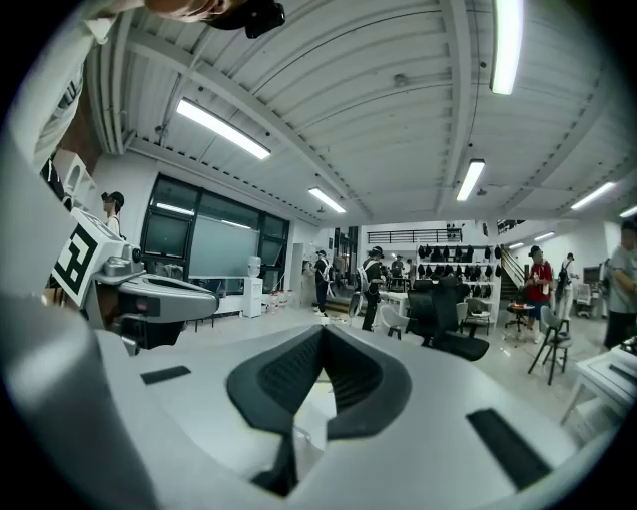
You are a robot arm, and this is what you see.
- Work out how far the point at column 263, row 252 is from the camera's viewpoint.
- About 4075 millimetres.
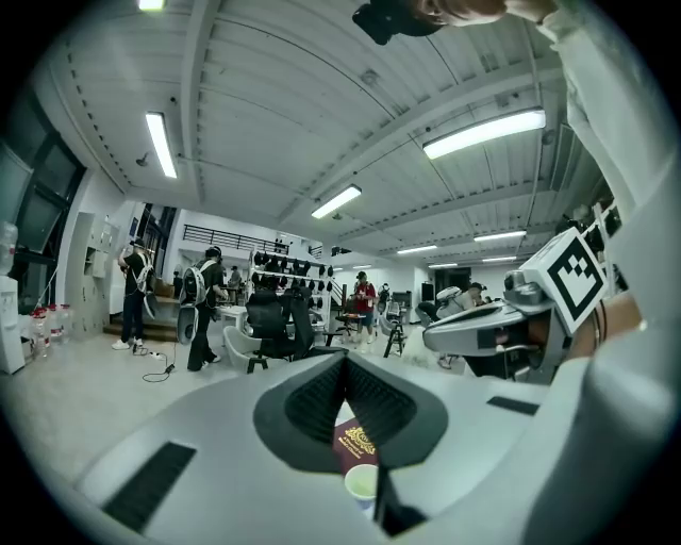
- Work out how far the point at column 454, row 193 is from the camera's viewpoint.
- About 2185 millimetres.
